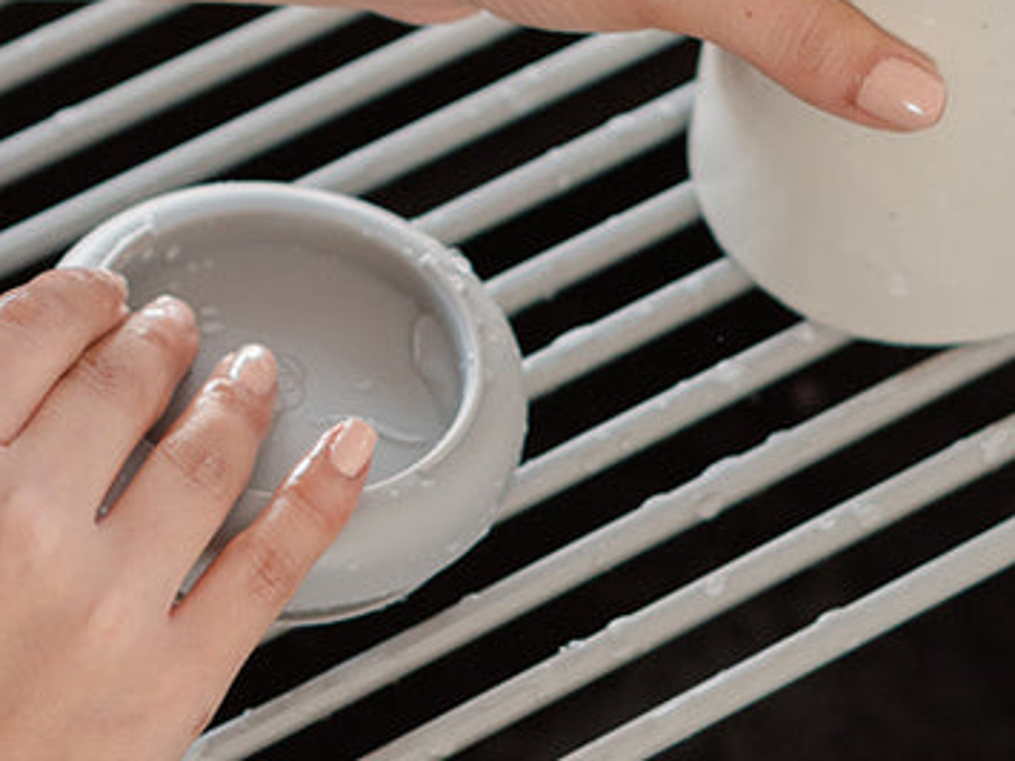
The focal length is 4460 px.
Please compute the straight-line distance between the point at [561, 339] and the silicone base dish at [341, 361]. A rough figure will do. They're about 46 mm apart.
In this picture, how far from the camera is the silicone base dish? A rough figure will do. I'd say 819 mm.
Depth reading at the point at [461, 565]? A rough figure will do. 827 mm from the camera.
